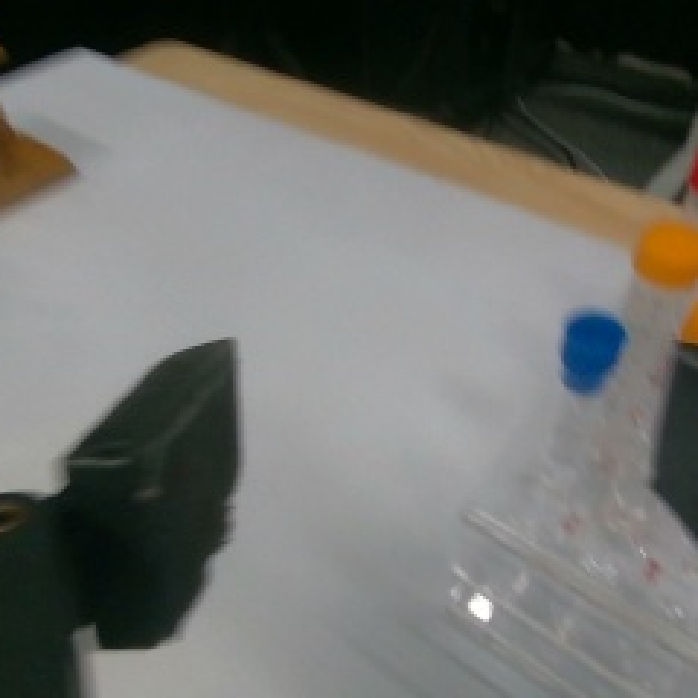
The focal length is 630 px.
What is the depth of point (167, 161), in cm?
45.5
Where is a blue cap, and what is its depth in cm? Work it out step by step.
Pixel: (594, 341)
Opposite edges: (576, 391), (603, 311)
Size in the image = √((603 - 576)² + (391 - 311)²) = 84 px
True size ≈ 2.3 cm
Distance = focal length · true size / size in the image = 630 · 2.3 / 84 = 17.2 cm
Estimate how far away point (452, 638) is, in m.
0.23
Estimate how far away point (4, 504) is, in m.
0.06
